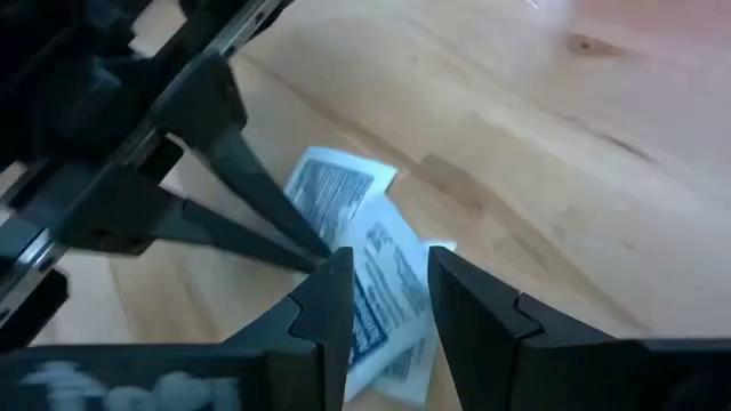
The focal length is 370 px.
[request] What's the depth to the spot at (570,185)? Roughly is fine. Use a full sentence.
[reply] From the viewpoint of this photo, the spot at (570,185) is 4 inches away.
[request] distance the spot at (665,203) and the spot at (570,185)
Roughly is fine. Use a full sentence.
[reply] From the spot at (665,203) to the spot at (570,185) it is 1 inch.
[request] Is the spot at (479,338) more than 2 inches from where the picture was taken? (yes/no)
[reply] Yes.
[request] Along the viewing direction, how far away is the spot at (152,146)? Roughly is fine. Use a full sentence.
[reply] The estimated depth of the spot at (152,146) from the camera is 5 inches.
